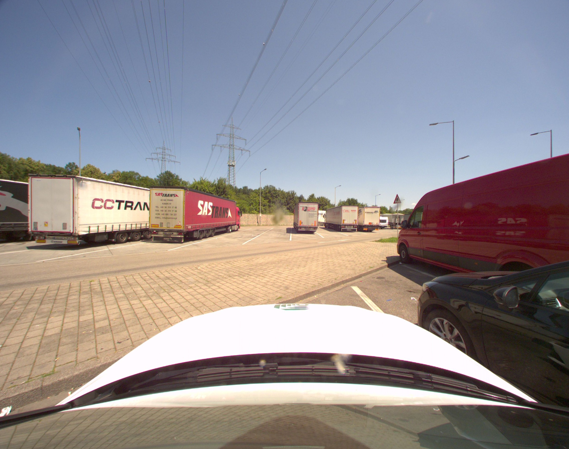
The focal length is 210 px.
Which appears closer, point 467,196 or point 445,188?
point 467,196

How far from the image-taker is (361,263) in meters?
7.51

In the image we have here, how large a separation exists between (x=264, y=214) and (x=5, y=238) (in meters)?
38.6

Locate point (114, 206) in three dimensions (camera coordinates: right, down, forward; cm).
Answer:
(-1135, -107, 1386)

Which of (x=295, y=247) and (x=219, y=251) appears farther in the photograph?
(x=295, y=247)

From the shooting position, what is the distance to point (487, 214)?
4.36 metres

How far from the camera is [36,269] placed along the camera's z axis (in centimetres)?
723

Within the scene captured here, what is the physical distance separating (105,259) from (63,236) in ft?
20.2

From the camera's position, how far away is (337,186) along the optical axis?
67923mm

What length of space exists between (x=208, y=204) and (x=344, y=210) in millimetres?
20111

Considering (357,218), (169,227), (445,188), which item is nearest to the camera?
(445,188)

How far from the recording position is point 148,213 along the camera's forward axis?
17.2m

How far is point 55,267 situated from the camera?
301 inches

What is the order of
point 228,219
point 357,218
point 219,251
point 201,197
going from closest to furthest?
point 219,251
point 201,197
point 228,219
point 357,218

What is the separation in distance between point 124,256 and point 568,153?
13910mm

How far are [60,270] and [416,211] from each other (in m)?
12.2

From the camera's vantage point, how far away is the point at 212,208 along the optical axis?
20118 mm

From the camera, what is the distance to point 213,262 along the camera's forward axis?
722cm

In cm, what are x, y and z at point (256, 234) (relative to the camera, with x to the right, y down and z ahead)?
(-383, 127, 2536)

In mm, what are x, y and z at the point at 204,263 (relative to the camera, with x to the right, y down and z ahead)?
(-3130, 1474, 7920)

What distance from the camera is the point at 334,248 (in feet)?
37.9

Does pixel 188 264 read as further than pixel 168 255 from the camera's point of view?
No

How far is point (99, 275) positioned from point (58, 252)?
27.6ft
